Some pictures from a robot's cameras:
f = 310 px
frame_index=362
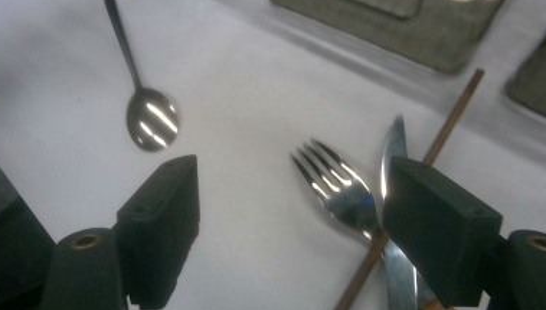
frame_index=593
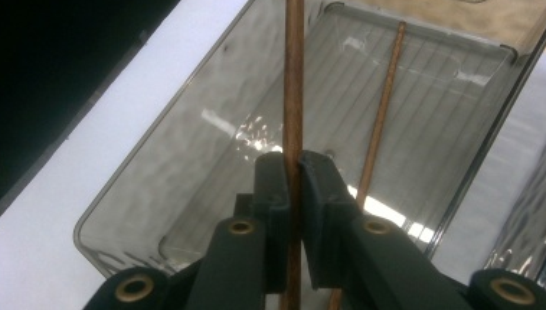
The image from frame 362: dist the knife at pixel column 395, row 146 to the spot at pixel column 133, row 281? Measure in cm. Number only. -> 14.7
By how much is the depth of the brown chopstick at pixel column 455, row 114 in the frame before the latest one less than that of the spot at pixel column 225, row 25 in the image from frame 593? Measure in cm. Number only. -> 12.4
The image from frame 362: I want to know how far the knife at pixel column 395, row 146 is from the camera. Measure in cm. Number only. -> 17.3
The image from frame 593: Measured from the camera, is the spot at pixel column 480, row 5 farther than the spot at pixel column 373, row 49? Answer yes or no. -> No.
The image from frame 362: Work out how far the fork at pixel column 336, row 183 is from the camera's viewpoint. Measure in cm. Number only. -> 17.1
